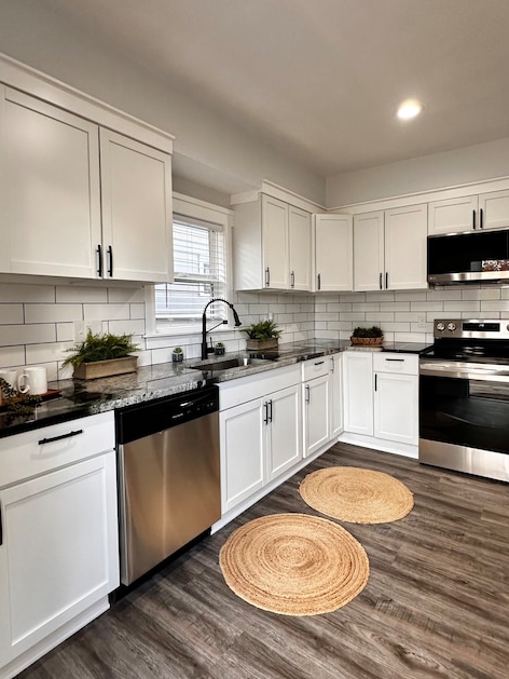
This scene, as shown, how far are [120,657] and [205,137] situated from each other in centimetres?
287

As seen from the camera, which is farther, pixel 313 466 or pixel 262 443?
pixel 313 466

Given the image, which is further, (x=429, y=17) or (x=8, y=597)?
(x=429, y=17)

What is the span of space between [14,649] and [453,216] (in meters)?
3.93

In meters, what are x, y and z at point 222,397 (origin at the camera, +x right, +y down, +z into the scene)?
(-0.19, 0.34, 2.29)

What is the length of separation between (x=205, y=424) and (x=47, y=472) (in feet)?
2.76

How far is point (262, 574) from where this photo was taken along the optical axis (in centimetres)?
202

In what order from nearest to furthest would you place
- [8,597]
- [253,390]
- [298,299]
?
1. [8,597]
2. [253,390]
3. [298,299]

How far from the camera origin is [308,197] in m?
3.88

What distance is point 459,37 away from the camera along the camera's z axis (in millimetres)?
1915

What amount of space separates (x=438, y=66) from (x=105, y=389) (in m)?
2.64

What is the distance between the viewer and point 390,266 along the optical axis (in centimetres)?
365

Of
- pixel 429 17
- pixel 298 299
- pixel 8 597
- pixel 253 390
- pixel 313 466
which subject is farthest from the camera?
pixel 298 299

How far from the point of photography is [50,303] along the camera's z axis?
2068 mm

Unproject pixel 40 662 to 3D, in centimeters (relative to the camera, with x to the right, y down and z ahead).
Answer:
(-83, 125, 157)

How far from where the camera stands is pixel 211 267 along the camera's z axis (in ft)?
10.7

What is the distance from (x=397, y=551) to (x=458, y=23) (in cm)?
281

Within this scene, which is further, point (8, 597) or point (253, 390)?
point (253, 390)

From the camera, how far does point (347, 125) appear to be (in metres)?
2.94

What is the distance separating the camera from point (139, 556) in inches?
73.7

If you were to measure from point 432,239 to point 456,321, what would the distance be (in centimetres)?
83

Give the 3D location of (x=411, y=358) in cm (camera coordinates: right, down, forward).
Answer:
(138, 16, 333)

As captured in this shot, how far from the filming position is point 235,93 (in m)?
2.45
